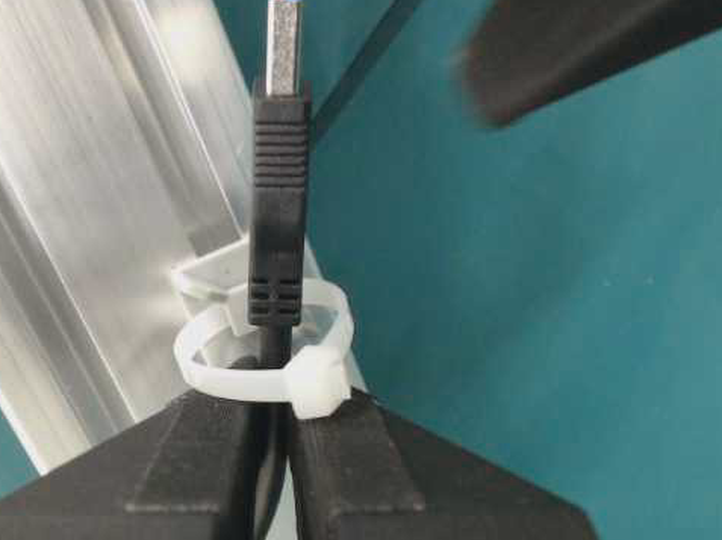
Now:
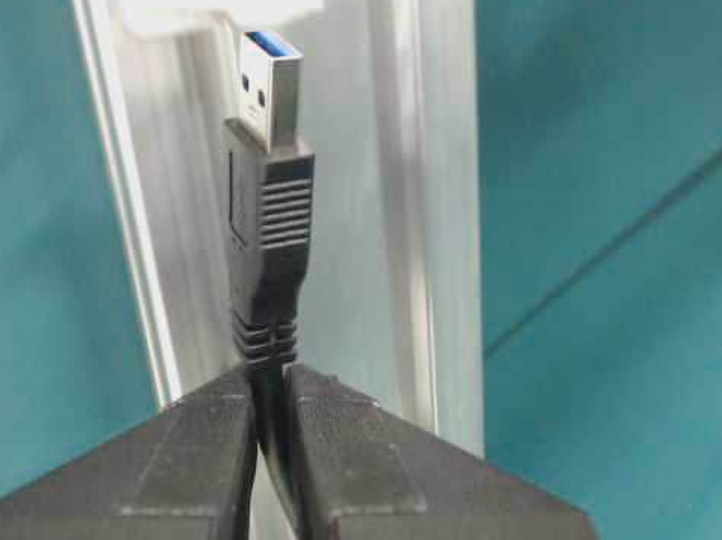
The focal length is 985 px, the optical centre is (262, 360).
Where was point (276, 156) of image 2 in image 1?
moved
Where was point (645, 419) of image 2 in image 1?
[517, 180]
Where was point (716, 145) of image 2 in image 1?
out of view
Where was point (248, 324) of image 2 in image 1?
moved
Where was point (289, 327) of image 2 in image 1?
moved
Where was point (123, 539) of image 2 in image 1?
on the gripper
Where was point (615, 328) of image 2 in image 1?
[432, 74]
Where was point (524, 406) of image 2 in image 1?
[358, 191]
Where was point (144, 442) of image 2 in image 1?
on the gripper
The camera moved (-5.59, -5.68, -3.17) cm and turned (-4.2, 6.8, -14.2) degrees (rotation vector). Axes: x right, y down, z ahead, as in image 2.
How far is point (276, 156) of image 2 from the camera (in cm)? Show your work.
In image 1: it moved, so can't triangulate
Estimated depth: about 12.9 cm
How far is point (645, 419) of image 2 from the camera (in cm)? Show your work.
In image 1: (517, 180)
Lens distortion: small
With the camera's turn undone = (517, 180) rotated by (4.2, -6.8, 14.2) degrees = (444, 164)
Parallax in y = 164 - 419 = -255 px
Pixels from centre = 164 - 360 = -196 px
Depth = (focal length * move down - pixels from centre * move ahead) / parallax = (985 * (-5.68) - (-196) * (-3.17)) / (-255) = (-5594.8 - 621.32) / (-255) = -6216.12 / (-255) = 24.4 cm
